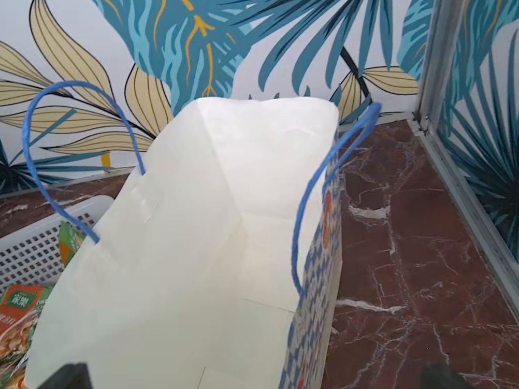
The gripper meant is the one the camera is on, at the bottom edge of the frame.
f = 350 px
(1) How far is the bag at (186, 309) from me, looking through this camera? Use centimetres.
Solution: Approximately 42.1 centimeters.
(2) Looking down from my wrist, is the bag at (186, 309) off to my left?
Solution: Yes.
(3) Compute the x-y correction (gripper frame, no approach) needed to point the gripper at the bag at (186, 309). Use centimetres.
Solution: Left: 8.2 centimeters and down: 22.8 centimeters.
